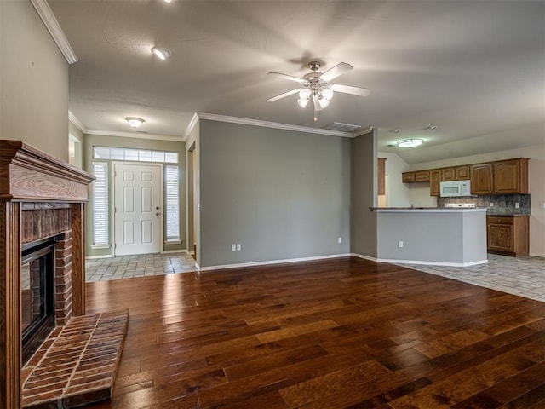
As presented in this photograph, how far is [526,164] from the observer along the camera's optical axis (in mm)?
5918

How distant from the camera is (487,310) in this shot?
111 inches

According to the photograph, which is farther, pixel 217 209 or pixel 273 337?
pixel 217 209

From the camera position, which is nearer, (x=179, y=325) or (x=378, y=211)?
(x=179, y=325)

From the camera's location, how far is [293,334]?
7.64ft

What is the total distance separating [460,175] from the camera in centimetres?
702

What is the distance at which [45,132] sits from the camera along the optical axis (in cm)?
222

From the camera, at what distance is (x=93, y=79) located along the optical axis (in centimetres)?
323

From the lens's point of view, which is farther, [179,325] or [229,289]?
[229,289]

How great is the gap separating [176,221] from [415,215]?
16.7ft

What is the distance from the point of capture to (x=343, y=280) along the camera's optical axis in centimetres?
393

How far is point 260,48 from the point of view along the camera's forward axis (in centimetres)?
257

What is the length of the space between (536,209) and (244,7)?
7322mm

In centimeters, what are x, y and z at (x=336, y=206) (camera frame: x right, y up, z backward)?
(139, -5, -573)

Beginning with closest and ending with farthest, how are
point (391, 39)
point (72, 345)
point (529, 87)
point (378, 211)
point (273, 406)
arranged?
point (273, 406)
point (72, 345)
point (391, 39)
point (529, 87)
point (378, 211)

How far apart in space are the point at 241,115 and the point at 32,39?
115 inches

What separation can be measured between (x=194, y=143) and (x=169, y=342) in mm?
3680

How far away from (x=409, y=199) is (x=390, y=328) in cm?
714

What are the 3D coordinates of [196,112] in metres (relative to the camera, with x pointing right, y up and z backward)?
(-1.27, 1.54, -4.39)

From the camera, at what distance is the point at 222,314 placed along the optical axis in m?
2.75

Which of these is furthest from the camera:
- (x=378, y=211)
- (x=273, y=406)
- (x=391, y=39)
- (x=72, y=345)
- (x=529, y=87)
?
(x=378, y=211)

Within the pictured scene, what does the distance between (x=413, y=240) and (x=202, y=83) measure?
457 cm

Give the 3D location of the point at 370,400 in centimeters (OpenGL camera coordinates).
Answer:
(58, -115, -155)
